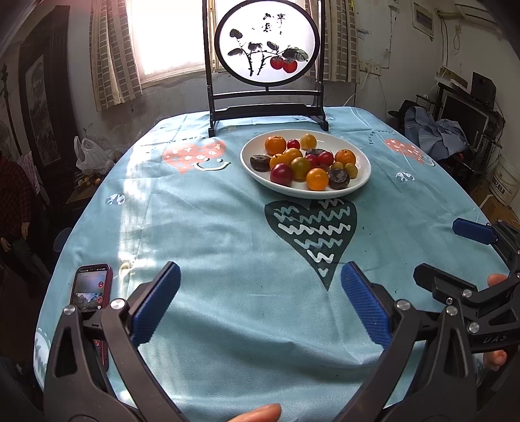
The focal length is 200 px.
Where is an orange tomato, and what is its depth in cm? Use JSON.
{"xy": [317, 179], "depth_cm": 30.7}
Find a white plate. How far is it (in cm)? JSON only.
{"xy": [329, 142], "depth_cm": 44.6}
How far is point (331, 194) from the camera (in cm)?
27.9
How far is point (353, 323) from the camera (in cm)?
17.2
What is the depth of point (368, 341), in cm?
15.2
